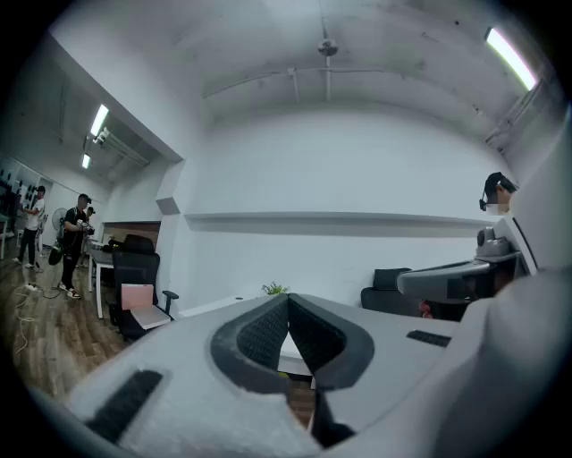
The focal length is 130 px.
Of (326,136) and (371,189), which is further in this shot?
(326,136)

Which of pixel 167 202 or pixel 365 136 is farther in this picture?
pixel 167 202

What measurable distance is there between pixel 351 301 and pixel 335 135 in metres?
1.539

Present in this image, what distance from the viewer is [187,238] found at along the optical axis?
1356 mm

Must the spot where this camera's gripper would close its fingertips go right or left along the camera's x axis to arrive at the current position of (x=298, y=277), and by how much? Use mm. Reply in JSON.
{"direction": "right", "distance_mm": 87}

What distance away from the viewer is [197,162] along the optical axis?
145.3 cm

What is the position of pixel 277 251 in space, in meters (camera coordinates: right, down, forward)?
(-0.078, 0.208, 1.156)

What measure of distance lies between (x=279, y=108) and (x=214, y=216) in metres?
1.661

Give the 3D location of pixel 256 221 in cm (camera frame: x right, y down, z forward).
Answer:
(-29.2, -6.3, 127.4)

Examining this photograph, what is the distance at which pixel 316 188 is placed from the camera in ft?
3.470

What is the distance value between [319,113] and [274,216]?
138.8cm

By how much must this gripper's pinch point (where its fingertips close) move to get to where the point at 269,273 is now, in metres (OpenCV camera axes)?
(-0.155, 0.338, 1.012)

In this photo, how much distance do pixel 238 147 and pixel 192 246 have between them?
1.282 meters

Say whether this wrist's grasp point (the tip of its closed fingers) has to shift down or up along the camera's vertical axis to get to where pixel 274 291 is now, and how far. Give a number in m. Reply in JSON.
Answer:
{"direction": "down", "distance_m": 0.444}

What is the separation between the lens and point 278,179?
115.7 centimetres

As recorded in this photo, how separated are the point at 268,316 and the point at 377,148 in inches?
60.98

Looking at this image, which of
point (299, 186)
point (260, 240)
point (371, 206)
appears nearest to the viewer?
point (371, 206)

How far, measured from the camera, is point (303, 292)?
102.6 centimetres

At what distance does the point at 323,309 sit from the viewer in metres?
0.075

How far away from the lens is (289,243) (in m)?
1.154

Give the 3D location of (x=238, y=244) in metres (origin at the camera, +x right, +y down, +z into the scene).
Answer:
(-0.466, 0.162, 1.253)

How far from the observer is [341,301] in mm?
946

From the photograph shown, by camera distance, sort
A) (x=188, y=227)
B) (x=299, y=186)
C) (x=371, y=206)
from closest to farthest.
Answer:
1. (x=371, y=206)
2. (x=299, y=186)
3. (x=188, y=227)

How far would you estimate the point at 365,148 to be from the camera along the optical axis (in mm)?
1066

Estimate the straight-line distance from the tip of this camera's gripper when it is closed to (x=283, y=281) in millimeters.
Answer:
1047

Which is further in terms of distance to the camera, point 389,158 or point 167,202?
point 167,202

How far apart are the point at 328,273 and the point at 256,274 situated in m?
0.611
